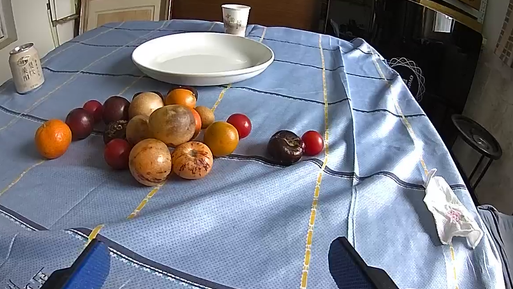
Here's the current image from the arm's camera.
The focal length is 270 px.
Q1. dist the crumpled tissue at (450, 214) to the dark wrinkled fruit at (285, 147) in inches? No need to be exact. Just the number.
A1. 8

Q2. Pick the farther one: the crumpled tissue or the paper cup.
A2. paper cup

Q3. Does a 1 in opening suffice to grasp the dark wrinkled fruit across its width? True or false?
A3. False

